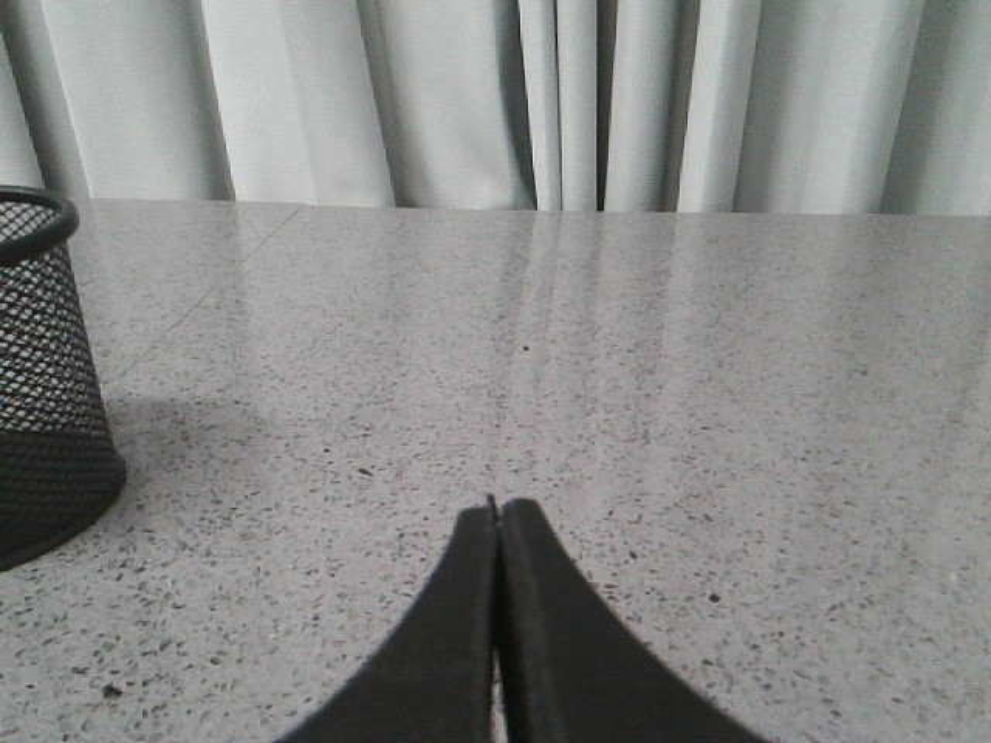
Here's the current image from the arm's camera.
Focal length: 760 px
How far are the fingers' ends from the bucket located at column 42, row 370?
176 millimetres.
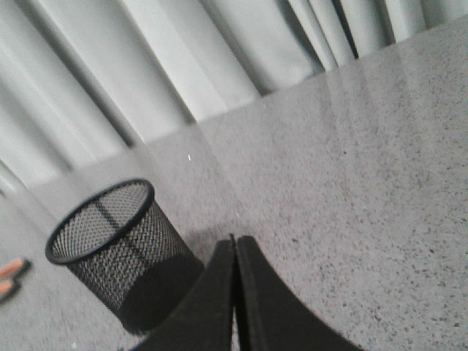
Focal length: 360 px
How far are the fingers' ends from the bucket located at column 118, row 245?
147 millimetres.
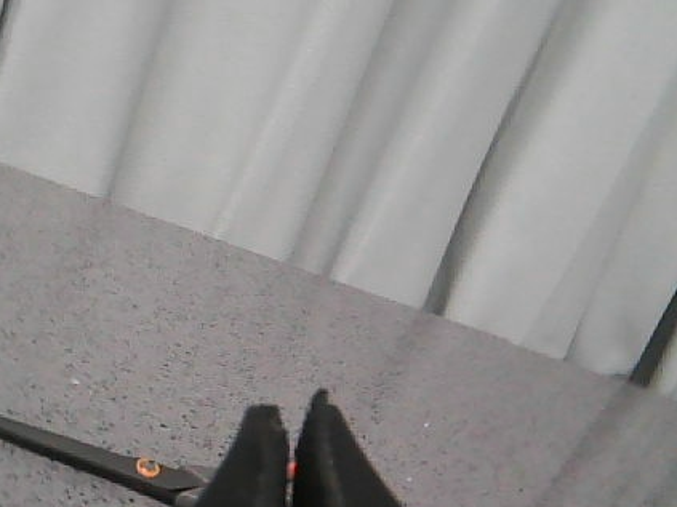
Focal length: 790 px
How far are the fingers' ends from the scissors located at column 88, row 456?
247 millimetres.
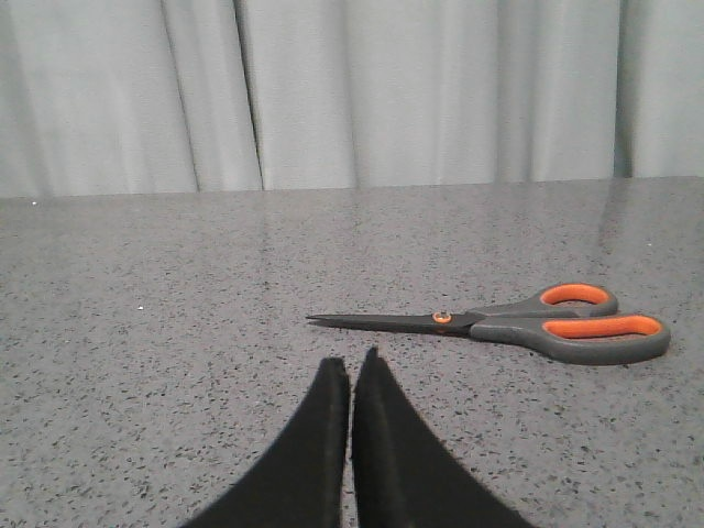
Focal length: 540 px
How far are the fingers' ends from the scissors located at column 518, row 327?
210 millimetres.
